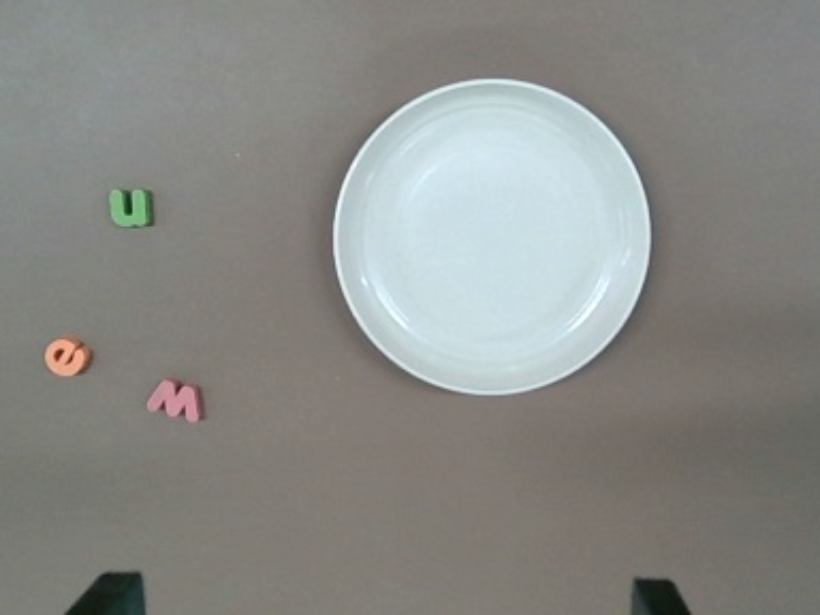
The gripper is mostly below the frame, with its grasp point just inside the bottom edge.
[INFO] required gripper move to reach the beige plate at <492, 238>: right 4 cm, up 5 cm and forward 38 cm
